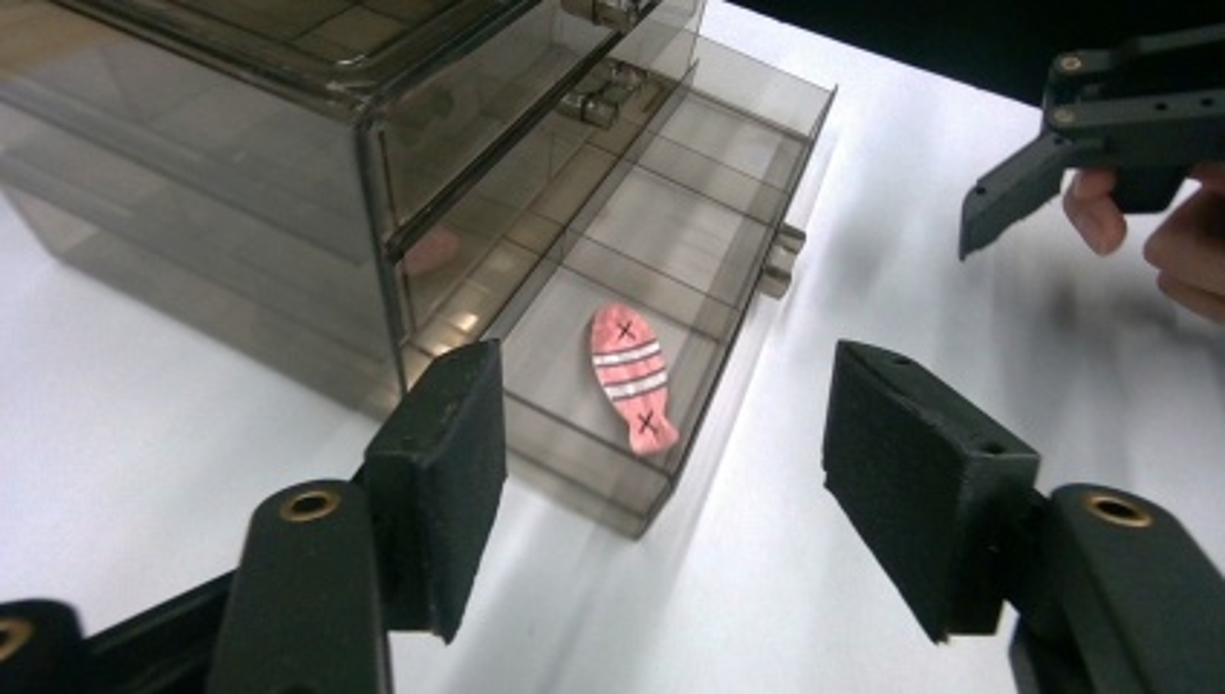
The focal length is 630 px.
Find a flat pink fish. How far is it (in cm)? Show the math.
Position in the image: (637, 377)
Endpoints: (602, 389), (665, 365)
Span in the image = sqrt((665 - 602)**2 + (389 - 365)**2) = 67 px
Real span ~ 2.2 cm
Distance from the camera = focal length * real span / span in the image = 630 * 2.2 / 67 = 20.7 cm
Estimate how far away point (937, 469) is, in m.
0.071
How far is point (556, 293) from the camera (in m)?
0.222
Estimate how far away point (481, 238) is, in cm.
16.7
